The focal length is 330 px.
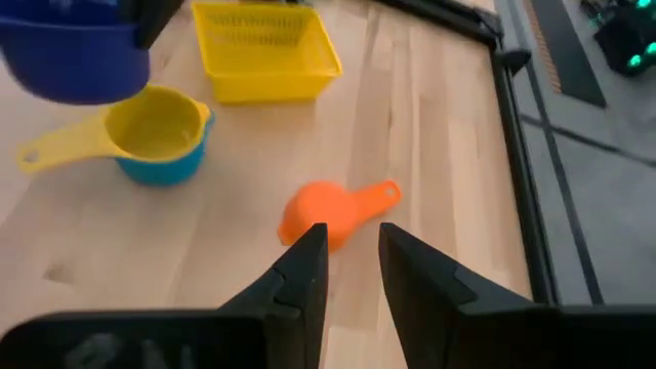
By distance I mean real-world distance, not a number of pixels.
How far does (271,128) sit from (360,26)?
258mm

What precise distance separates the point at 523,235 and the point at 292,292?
1.487ft

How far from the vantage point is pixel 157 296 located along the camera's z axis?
0.276m

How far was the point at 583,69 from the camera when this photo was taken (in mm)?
2478

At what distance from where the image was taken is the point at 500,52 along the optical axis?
22.61 inches

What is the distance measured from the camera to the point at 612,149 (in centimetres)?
212.9

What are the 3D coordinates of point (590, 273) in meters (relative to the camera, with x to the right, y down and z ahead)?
(1.297, 0.445, 1.610)

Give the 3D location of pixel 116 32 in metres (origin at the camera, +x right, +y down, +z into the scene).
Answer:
(-0.113, -0.081, 0.177)

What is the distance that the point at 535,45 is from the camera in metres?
2.412

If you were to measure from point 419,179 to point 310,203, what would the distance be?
0.171 m

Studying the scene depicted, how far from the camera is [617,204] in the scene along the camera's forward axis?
190.1 centimetres

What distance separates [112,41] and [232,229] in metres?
0.189

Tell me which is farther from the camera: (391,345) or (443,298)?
(391,345)

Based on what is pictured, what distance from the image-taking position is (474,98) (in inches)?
20.72

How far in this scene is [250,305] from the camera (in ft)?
0.185

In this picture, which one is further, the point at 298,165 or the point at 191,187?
the point at 298,165

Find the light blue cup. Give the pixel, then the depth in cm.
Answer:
[159, 138], 33.1 cm

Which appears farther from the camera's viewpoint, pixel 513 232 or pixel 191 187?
pixel 513 232
